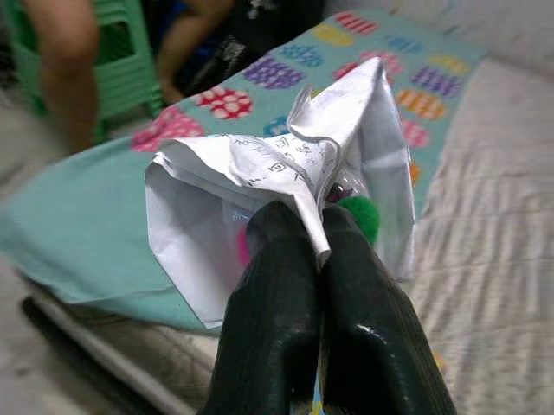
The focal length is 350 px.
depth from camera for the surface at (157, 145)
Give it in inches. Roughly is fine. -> approx. 22 inches
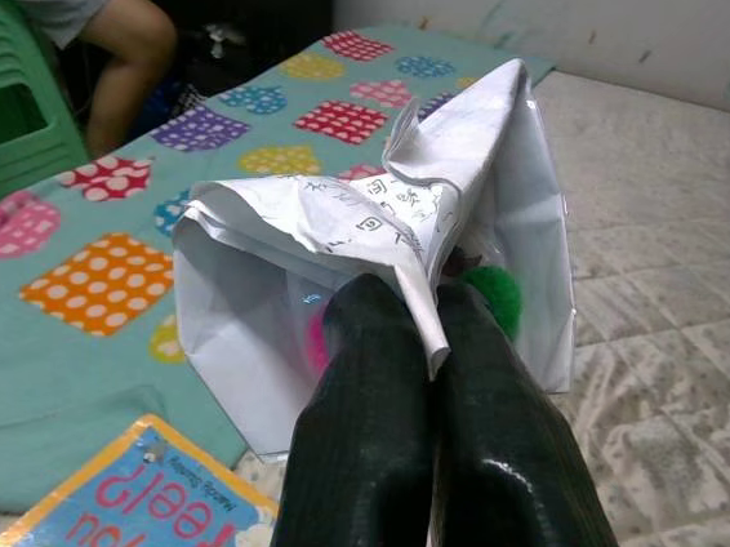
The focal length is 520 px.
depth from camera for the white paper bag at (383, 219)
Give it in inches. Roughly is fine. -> approx. 4 inches
